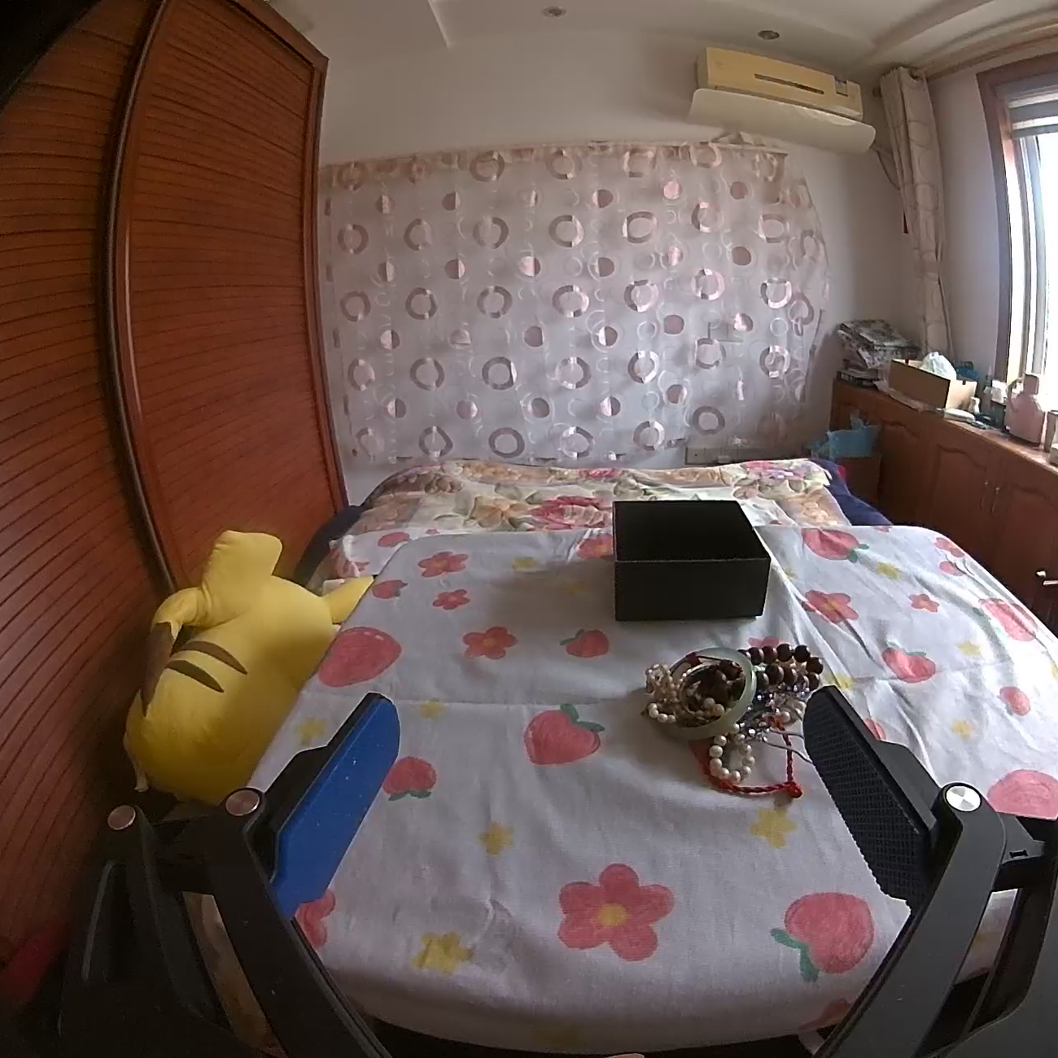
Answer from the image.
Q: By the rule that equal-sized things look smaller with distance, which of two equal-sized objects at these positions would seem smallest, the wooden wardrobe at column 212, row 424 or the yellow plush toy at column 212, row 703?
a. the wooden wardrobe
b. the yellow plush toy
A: a. the wooden wardrobe
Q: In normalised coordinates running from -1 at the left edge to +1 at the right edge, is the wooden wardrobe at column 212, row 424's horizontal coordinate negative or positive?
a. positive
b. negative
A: b. negative
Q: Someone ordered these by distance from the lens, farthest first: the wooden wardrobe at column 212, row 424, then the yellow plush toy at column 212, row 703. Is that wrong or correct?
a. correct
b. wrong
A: a. correct
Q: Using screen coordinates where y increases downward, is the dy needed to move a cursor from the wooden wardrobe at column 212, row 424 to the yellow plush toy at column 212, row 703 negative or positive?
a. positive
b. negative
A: a. positive
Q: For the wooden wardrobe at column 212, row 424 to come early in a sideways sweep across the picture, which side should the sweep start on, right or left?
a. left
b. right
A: a. left
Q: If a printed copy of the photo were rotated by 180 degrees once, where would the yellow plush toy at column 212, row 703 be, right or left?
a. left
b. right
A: b. right
